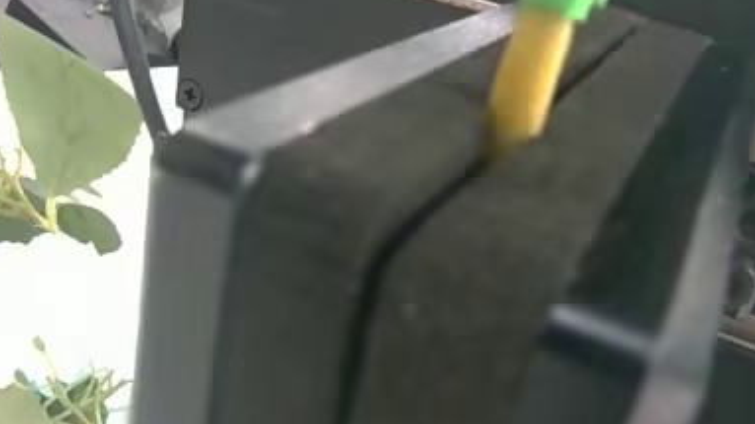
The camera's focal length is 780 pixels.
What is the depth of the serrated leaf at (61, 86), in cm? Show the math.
Actual span ~ 7.4 cm
Edges: (38, 33), (102, 176)
Apparent span = sqrt((102 - 38)**2 + (176 - 33)**2) = 157 px
Distance from the camera = focal length * actual span / apparent span = 780 * 7.4 / 157 = 36.8 cm
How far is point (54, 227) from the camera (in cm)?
40.6
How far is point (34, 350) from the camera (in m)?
0.312
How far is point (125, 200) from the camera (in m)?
0.595
